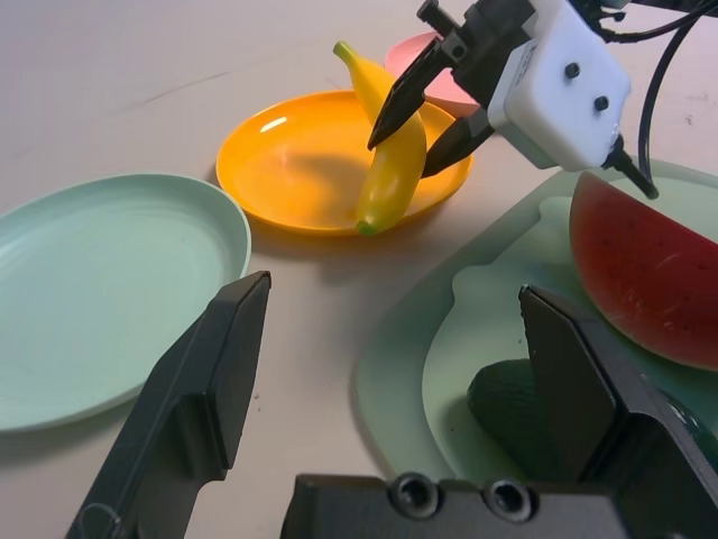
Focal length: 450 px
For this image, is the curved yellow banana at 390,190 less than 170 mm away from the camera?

nope

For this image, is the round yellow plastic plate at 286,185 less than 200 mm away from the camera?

nope

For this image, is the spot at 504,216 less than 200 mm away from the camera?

nope

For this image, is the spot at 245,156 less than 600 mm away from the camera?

yep

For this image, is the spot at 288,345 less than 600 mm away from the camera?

yep

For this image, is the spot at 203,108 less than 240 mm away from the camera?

nope

